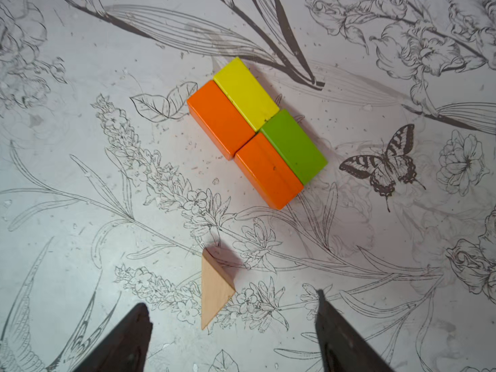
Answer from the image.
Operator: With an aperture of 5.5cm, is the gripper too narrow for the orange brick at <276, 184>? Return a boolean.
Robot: false
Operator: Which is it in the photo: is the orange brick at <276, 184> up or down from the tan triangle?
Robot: up
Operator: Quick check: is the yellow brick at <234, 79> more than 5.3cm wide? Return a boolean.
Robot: false
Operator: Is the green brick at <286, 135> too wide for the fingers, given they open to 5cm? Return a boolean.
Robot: false
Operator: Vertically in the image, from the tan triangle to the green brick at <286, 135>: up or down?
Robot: up
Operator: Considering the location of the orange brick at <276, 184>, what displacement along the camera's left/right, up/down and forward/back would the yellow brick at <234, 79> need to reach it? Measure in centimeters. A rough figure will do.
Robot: right by 4cm, then down by 9cm, then back by 0cm
